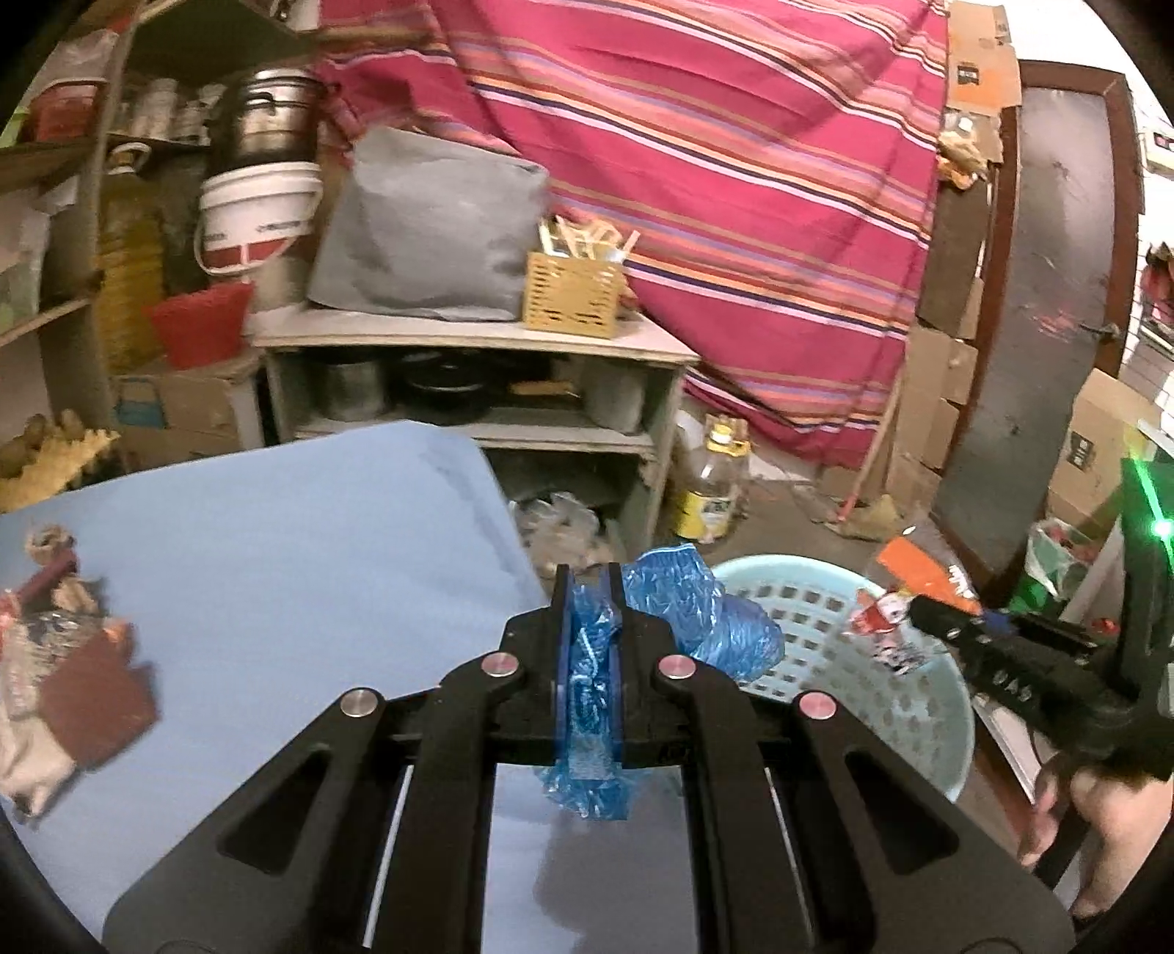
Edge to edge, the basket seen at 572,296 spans 6 inches.
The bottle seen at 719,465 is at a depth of 43 inches.
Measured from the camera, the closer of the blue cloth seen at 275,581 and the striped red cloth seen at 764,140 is the blue cloth.
